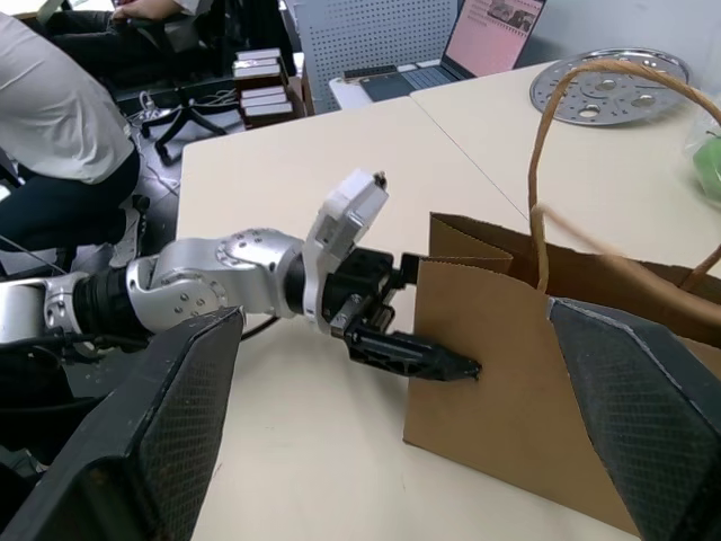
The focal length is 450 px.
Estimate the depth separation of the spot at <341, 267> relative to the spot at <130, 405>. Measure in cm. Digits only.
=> 23.0
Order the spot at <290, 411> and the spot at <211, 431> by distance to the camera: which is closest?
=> spot at <211, 431>
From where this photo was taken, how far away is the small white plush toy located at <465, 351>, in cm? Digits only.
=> not in the image
